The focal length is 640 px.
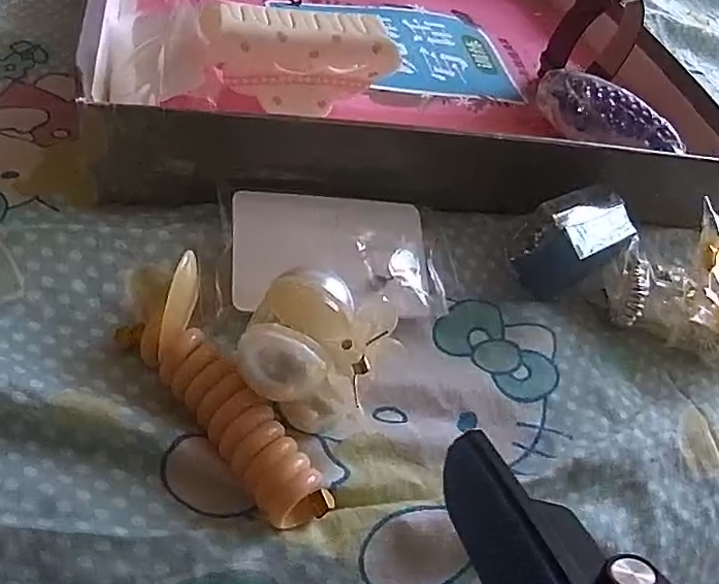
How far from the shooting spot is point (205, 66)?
21.7cm

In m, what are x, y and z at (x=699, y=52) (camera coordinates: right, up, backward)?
(0.286, 0.185, -0.437)

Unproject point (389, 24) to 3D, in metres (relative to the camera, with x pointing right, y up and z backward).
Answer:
(0.020, 0.139, -0.313)

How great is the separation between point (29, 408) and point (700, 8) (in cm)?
69.2

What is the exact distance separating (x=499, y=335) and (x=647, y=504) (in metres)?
0.077

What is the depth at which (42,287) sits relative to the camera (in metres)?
0.171

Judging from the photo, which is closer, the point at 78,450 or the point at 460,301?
the point at 78,450

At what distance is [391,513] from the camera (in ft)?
0.534

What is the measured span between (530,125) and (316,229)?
140mm

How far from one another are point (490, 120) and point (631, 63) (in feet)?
0.468

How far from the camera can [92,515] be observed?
0.139 metres

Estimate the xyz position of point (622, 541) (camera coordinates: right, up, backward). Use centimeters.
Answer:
(8.6, -7.6, -17.8)

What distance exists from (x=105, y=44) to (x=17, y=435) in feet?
0.556

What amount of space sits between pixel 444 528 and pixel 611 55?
10.21 inches

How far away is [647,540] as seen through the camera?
0.181 meters

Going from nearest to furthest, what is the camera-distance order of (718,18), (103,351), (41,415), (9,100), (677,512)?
(41,415), (103,351), (677,512), (9,100), (718,18)

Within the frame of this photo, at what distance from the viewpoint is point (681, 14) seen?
52.6cm

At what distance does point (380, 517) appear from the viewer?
161 millimetres

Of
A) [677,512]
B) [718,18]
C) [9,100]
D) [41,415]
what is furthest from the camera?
[718,18]

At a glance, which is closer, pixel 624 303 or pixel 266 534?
pixel 266 534

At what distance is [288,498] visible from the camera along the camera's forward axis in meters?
0.146

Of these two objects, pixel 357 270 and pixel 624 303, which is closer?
pixel 357 270

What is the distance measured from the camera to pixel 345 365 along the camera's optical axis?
6.32 inches
